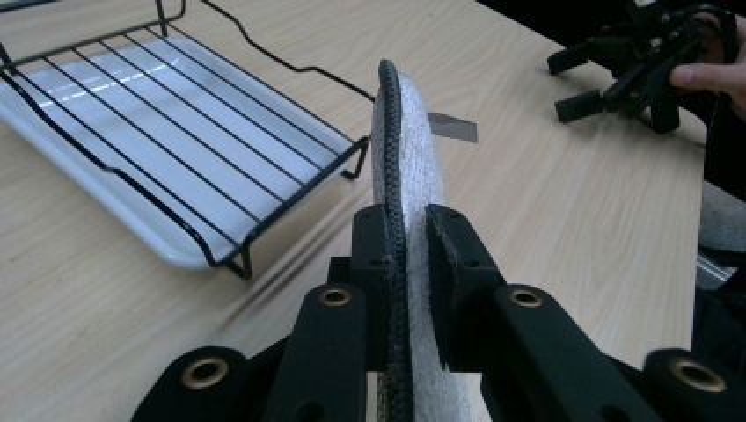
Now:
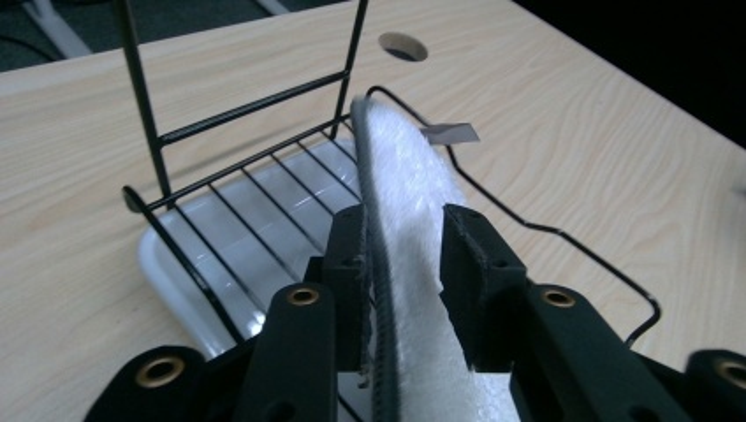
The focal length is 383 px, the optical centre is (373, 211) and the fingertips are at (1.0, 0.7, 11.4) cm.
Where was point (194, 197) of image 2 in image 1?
[33, 66]
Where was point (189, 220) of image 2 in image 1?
[30, 80]
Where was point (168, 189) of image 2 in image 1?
[7, 58]
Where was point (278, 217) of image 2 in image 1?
[114, 86]
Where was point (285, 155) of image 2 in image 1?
[117, 45]
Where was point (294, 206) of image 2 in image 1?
[129, 79]
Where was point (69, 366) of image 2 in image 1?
out of view
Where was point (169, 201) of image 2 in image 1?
[10, 67]
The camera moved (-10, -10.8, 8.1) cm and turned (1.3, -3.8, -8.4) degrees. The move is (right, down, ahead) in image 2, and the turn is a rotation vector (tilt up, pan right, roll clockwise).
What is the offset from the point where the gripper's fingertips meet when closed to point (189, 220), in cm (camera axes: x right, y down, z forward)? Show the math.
Match in image 1: (30, 80)
Lens distortion: small
With the camera's turn undone = (30, 80) rotated by (-1.3, 3.8, 8.4) degrees = (96, 52)
Parallax in y = 52 - 220 = -168 px
Pixels from centre = 52 - 211 = -159 px
Depth = (focal length * move down - pixels from centre * move ahead) / parallax = (383 * (-10.8) - (-159) * 8.1) / (-168) = (-4136.4 - (-1287.9)) / (-168) = -2848.5 / (-168) = 17.0 cm
Right of the camera = (x - centre x) * depth / focal length = (189 - 373) * 17.0 / 383 = -8.2 cm
Down from the camera = (y - centre y) * depth / focal length = (220 - 211) * 17.0 / 383 = 0.4 cm
From the fingertips = (right, down, depth) - fingertips = (-8.2, 0.4, 17.0) - (1.0, 0.7, 11.4) = (-9.2, -0.3, 5.6) cm
Would the fingertips close on that exact spot? no
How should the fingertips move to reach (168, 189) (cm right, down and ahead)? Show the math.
Match in image 1: (7, 58)
Lens distortion: small
With the camera's turn undone = (7, 58) rotated by (-1.3, 3.8, 8.4) degrees = (79, 30)
Parallax in y = 30 - 189 = -159 px
Pixels from centre = 30 - 211 = -181 px
Depth = (focal length * move down - pixels from centre * move ahead) / parallax = (383 * (-10.8) - (-181) * 8.1) / (-159) = (-4136.4 - (-1466.1)) / (-159) = -2670.3 / (-159) = 16.8 cm
Right of the camera = (x - centre x) * depth / focal length = (168 - 373) * 16.8 / 383 = -9.0 cm
Down from the camera = (y - centre y) * depth / focal length = (189 - 211) * 16.8 / 383 = -1.0 cm
From the fingertips = (right, down, depth) - fingertips = (-9.0, -1.0, 16.8) - (1.0, 0.7, 11.4) = (-10.0, -1.7, 5.4) cm
Would the fingertips close on that exact spot? no
